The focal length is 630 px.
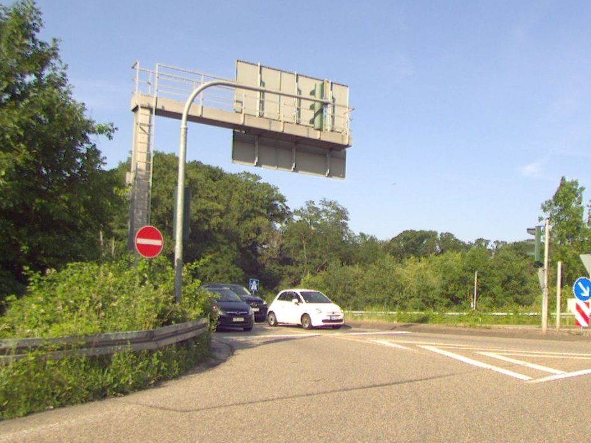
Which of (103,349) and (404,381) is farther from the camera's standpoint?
(404,381)

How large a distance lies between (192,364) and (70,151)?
18.7 feet

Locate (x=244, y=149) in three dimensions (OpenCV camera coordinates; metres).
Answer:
(-1.79, -2.42, 22.51)

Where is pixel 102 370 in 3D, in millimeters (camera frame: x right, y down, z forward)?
(-2815, 2087, 9082)

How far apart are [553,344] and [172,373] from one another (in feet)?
36.3

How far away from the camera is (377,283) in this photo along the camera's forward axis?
77.8 m

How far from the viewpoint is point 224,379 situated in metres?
10.0

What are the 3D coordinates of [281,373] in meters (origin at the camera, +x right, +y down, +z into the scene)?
(-0.24, 2.55, 10.93)

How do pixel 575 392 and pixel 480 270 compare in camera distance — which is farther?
pixel 480 270

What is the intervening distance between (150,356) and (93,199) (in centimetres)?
556

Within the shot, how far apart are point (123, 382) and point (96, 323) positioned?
37.9 inches

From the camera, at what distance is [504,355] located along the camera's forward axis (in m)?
13.8

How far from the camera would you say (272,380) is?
32.8ft

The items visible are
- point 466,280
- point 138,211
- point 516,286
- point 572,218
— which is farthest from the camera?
point 516,286

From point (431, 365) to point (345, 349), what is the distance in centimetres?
302

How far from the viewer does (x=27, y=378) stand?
7.62 meters

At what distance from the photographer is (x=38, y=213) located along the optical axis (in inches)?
557

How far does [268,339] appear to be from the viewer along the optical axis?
17.4 m

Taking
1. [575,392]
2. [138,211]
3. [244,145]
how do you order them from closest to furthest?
1. [575,392]
2. [138,211]
3. [244,145]

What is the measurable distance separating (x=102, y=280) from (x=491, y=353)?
861 cm

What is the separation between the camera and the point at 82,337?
8661mm

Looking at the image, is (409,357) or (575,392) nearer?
(575,392)

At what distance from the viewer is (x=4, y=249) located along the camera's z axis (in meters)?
13.3
